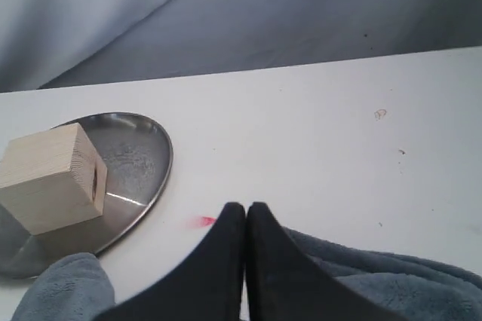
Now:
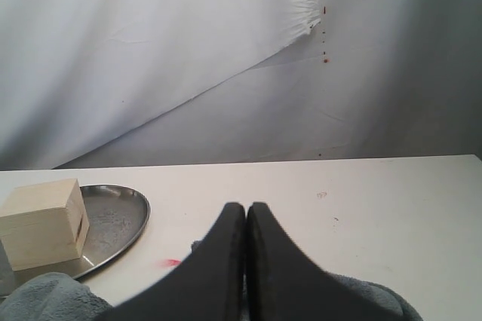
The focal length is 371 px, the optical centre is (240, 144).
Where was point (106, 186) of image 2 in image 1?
[118, 114]
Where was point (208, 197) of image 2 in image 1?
[239, 124]
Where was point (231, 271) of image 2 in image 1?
on the gripper
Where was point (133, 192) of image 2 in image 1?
[152, 124]
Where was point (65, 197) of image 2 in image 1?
[68, 156]
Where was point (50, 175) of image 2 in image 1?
[52, 98]
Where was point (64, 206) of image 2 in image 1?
[69, 169]
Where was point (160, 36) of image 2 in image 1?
out of view
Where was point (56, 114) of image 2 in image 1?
[46, 13]
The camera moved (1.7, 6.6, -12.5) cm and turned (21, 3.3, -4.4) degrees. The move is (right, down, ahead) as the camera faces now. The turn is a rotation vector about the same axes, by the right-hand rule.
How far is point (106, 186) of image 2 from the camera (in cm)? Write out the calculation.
Same point in image 1: (118, 114)
Lens distortion: small
Corrected for the turn = (118, 114) rotated by (-21, -3.3, 4.4) degrees = (86, 243)
Disparity in y = 243 - 186 = 57 px
Pixels from centre = 243 - 144 = 99 px
Depth = (focal length * move down - pixels from centre * move ahead) / disparity = (371 * 6.6 - 99 * (-12.5)) / 57 = (2448.6 - (-1237.5)) / 57 = 3686.1 / 57 = 64.7 cm
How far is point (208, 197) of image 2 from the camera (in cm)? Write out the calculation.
Same point in image 1: (239, 124)
Lens distortion: small
Corrected for the turn = (239, 124) rotated by (-21, -3.3, 4.4) degrees = (213, 263)
Disparity in y = 263 - 197 = 66 px
Pixels from centre = 263 - 144 = 119 px
Depth = (focal length * move down - pixels from centre * move ahead) / disparity = (371 * 6.6 - 119 * (-12.5)) / 66 = (2448.6 - (-1487.5)) / 66 = 3936.1 / 66 = 59.6 cm
